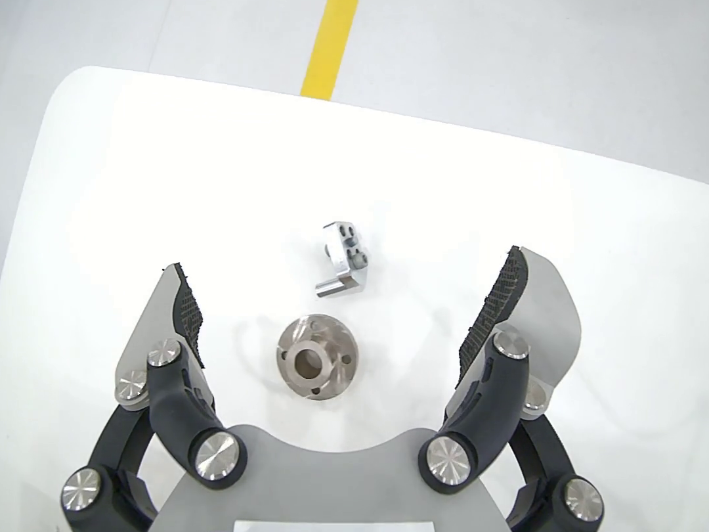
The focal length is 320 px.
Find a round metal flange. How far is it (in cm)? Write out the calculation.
Location: (315, 350)
Endpoints: (317, 314), (317, 399)
Span in the image = 399 - 314 = 85 px
True span: about 5.3 cm
Depth = focal length * true span / span in the image = 320 * 5.3 / 85 = 20.0 cm
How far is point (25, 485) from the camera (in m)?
0.268
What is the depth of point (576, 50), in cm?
77.2
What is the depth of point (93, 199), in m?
0.272
